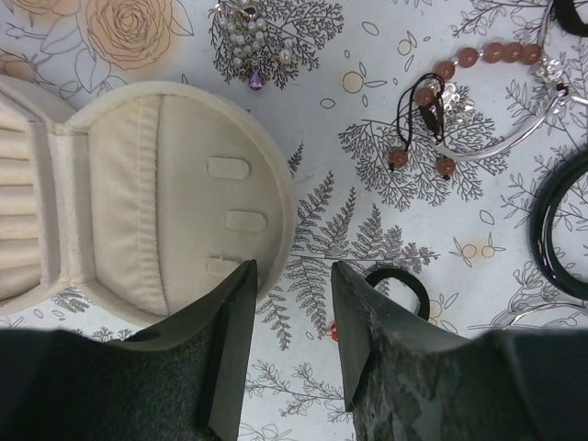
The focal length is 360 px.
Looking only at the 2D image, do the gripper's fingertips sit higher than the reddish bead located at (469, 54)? No.
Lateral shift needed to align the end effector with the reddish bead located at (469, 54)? Looks like 7.2 centimeters to the right.
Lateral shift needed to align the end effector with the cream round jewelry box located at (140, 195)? Looks like 6.3 centimeters to the left.
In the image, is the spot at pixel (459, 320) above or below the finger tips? The spot at pixel (459, 320) appears below the finger tips in the image.
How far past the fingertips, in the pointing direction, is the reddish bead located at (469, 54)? It's 6.8 centimeters.
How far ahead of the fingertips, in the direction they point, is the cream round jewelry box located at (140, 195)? I'd say 2.1 centimeters.
